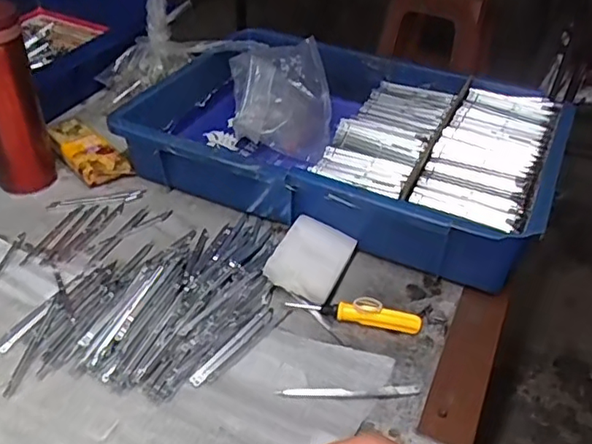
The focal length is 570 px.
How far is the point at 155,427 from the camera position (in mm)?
395

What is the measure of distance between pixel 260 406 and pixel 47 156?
0.365m

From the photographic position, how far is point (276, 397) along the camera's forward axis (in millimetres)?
416

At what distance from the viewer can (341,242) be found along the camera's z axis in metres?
0.530

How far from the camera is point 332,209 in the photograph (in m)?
0.509

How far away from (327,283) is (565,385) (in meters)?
0.878

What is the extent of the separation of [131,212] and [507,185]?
0.364 m

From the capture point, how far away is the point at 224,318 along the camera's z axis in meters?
0.462

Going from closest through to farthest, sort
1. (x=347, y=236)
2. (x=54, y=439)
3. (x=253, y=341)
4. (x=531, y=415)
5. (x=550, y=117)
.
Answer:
(x=54, y=439) < (x=253, y=341) < (x=347, y=236) < (x=550, y=117) < (x=531, y=415)

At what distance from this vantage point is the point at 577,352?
1267 millimetres

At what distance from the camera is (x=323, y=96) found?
0.665 meters

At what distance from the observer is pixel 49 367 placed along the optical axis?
428 mm

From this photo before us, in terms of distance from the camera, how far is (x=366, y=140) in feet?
1.923

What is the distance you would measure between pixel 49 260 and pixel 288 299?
222 mm

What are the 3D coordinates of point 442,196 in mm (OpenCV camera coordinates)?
(129, -23, 502)

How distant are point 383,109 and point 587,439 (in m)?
0.822

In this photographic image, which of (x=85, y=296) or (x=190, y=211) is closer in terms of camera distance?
(x=85, y=296)

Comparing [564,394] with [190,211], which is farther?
[564,394]

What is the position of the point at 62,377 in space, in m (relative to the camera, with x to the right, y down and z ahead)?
(-0.174, 0.116, 0.424)

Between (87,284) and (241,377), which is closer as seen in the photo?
(241,377)

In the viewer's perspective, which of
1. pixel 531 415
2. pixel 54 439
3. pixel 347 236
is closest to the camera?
pixel 54 439

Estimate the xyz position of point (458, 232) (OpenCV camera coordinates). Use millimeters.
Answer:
(131, 9, 459)

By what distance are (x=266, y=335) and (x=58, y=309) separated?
6.68 inches
